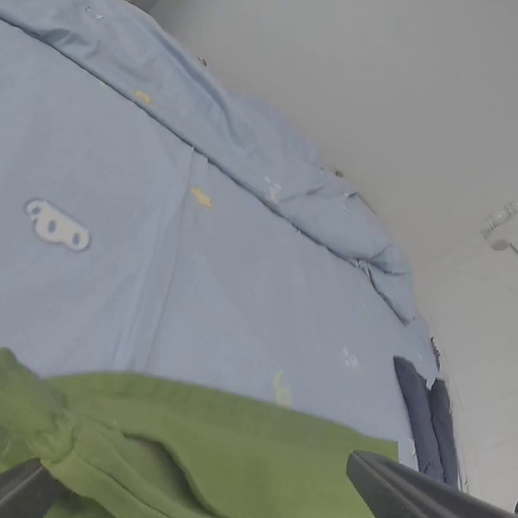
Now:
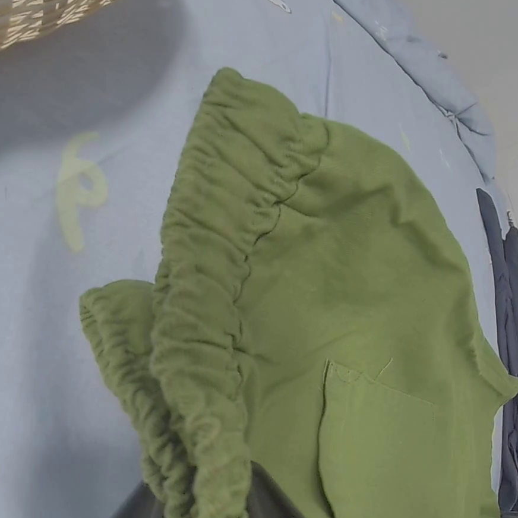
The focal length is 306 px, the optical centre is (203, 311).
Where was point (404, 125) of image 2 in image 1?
[285, 366]
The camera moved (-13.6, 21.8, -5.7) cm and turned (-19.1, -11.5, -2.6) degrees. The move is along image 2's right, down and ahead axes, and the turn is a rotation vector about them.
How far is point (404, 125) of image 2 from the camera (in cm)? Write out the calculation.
Same point in image 1: (285, 366)
Lens distortion: too large to triangulate
Depth by eye ≈ 33.4 cm
